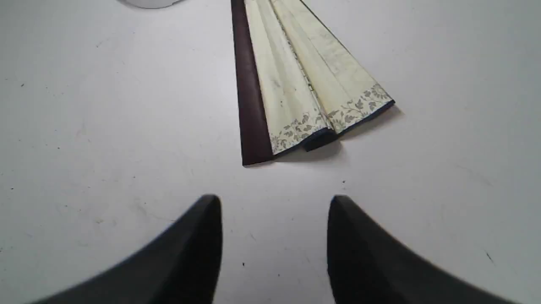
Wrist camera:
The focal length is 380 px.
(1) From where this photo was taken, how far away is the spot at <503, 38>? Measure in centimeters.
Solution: 35.3 cm from the camera.
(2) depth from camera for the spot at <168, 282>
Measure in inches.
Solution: Looks like 2.7 in.
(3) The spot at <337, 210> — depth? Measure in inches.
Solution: Roughly 4.1 in.
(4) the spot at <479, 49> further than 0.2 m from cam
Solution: yep
